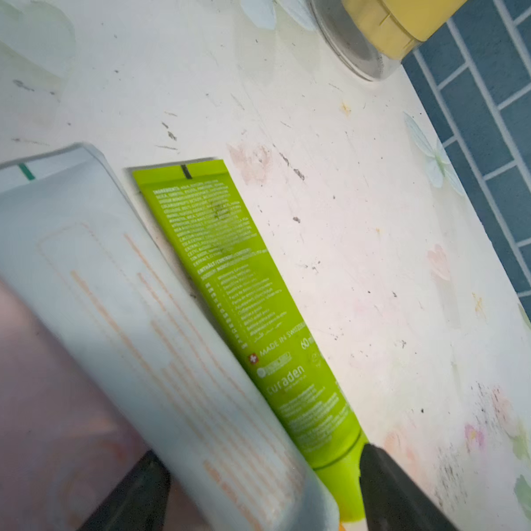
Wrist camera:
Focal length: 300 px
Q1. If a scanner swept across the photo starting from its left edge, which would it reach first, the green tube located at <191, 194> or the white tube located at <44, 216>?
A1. the white tube

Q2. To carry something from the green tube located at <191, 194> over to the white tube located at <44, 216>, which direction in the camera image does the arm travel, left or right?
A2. left

